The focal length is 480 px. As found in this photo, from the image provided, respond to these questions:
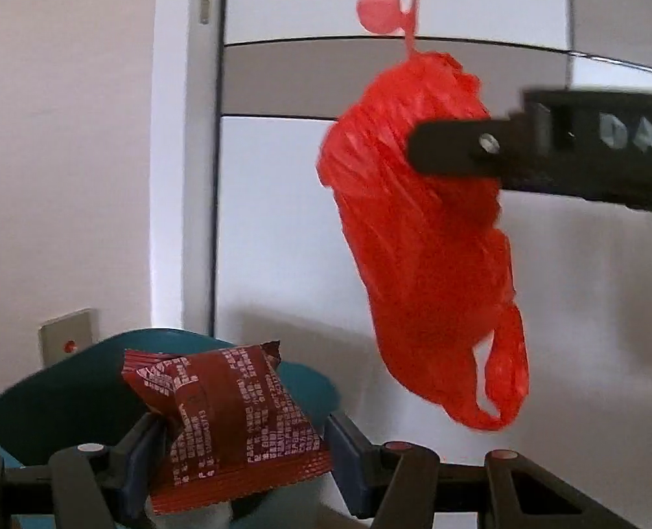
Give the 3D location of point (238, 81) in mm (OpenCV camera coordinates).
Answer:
(-112, -253, 617)

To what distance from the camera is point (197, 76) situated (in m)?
0.606

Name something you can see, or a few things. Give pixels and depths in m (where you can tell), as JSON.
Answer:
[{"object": "bag", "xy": [431, 265]}, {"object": "teal bin", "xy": [43, 427]}, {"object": "dark red snack pack", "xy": [231, 427], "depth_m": 0.129}]

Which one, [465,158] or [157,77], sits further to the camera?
[157,77]

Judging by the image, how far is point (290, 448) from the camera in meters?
0.135

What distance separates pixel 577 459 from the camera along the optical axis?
18.34 inches

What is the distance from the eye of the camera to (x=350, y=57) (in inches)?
21.08

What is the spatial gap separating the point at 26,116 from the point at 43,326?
0.873ft

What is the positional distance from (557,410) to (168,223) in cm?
55.9

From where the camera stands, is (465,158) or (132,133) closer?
(465,158)

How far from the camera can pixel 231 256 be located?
677 mm

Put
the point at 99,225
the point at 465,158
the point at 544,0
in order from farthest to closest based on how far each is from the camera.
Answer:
the point at 99,225
the point at 544,0
the point at 465,158

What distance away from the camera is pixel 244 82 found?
2.011 ft

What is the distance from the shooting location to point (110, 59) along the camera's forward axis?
54.4cm

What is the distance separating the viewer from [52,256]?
0.525m

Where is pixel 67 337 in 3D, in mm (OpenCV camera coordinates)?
(-340, 93, 564)

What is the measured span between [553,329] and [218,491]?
0.441 m

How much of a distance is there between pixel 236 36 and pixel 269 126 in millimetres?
144
